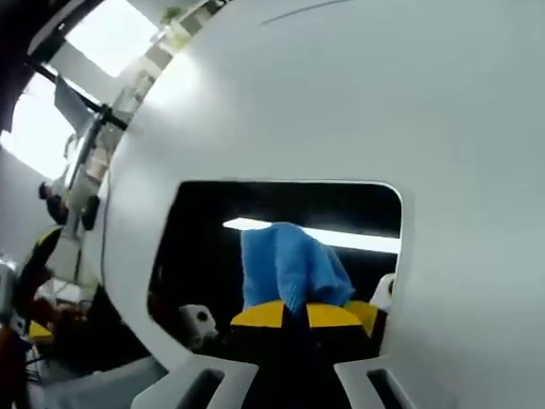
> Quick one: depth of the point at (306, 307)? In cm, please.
About 9.7 cm from the camera.
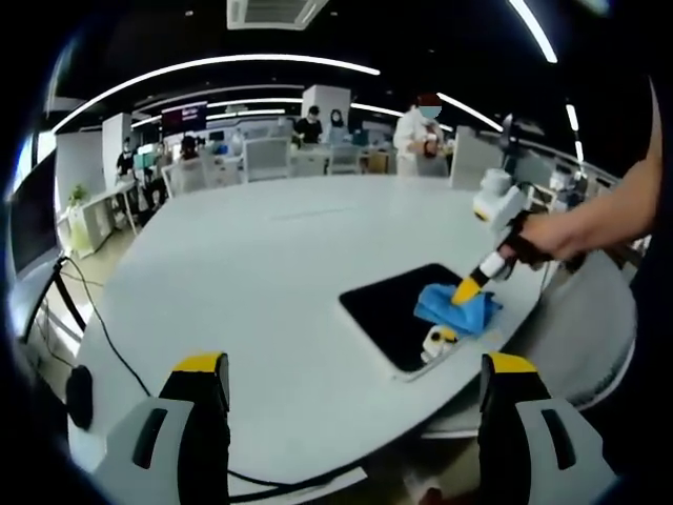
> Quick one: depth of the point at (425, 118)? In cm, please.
About 145.8 cm from the camera.
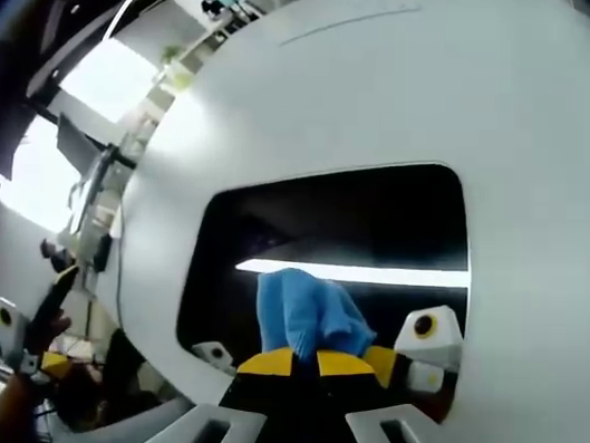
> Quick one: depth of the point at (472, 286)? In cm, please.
About 9.5 cm from the camera.
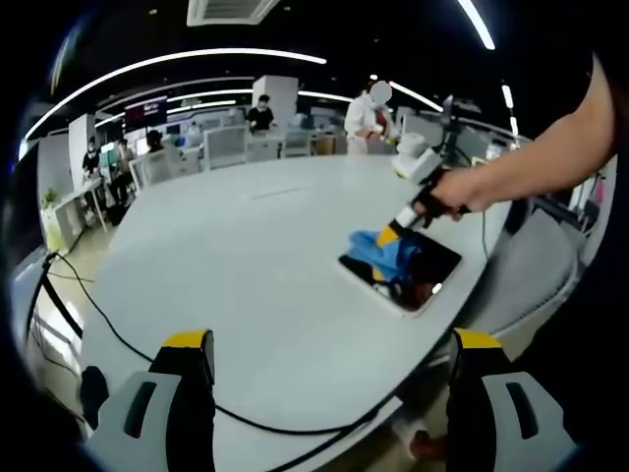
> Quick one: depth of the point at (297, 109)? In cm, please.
About 458.0 cm from the camera.
